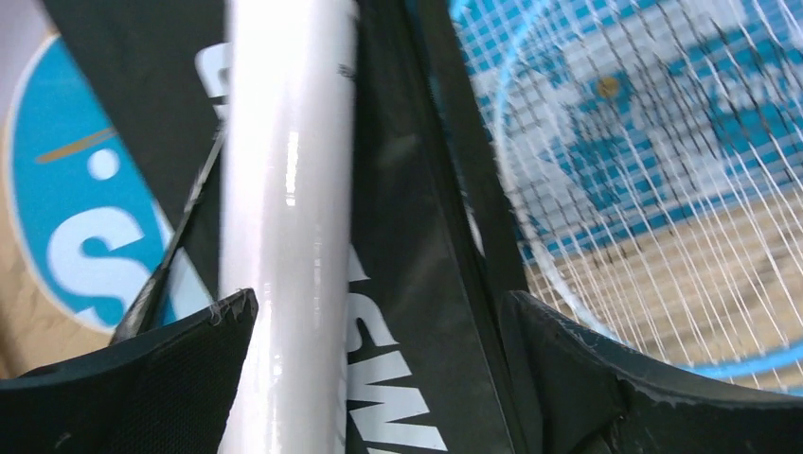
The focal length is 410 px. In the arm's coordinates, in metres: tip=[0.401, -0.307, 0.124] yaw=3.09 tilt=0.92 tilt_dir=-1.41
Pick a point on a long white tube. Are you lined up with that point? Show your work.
Long white tube: at (285, 215)
Where the gripper would land if lowered straight down: (432, 284)
Error right in the image ~ -0.063 m
Error up in the image ~ 0.035 m
Image right, in the arm's axes = (cos(yaw), sin(yaw)) = (cos(3.09), sin(3.09)) = (-0.999, 0.052)
Image up, in the arm's axes = (-sin(yaw), cos(yaw)) = (-0.052, -0.999)
Move = error right * image right + error up * image up = -0.063 * (-0.999, 0.052) + 0.035 * (-0.052, -0.999) = (0.061, -0.038) m
New position = tip + move = (0.401, -0.307) + (0.061, -0.038) = (0.462, -0.345) m
Distance to move = sqrt(0.061**2 + (-0.038)**2) = 0.072 m
Lined up (within 0.02 m)? 0.072 >= 0.02, so no
